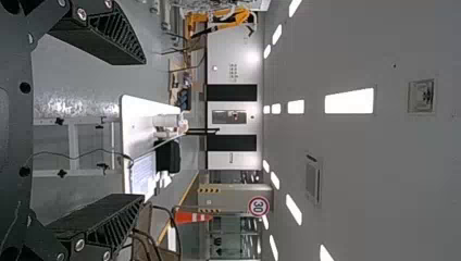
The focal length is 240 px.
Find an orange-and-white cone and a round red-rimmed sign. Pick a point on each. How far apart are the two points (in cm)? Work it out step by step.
Orange-and-white cone: at (189, 218), depth ~ 473.0 cm
Round red-rimmed sign: at (258, 207), depth ~ 519.6 cm
Offset in the image plane ~ 143.4 cm
Depth offset = 519.6 - 473.0 = 46.6 cm
Straight-line distance = sqrt(offset in the image plane**2 + depth offset**2) = sqrt(143.4**2 + 46.6**2) = 150.8 cm
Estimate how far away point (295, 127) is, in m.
5.213
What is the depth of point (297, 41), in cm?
500.7
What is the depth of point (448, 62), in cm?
162.0
